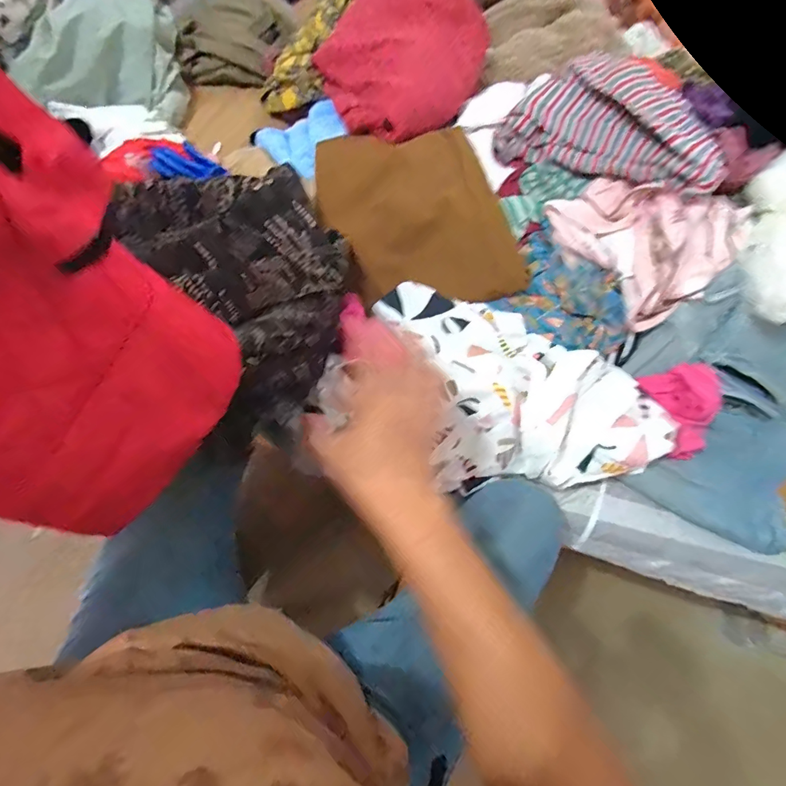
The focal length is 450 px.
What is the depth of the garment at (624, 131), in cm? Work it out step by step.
Opposite edges: (494, 134), (727, 171)
Real size ≈ 33.9 cm
Size in the image = √((727 − 494)² + (171 − 134)²) = 236 px
Depth = focal length × real size ÷ size in the image = 450 × 33.9 ÷ 236 = 64.6 cm
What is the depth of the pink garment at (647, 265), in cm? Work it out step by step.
Opposite edges: (626, 313), (749, 209)
Real size ≈ 21.5 cm
Size in the image = √((749 − 626)² + (313 − 209)²) = 161 px
Depth = focal length × real size ÷ size in the image = 450 × 21.5 ÷ 161 = 60.1 cm
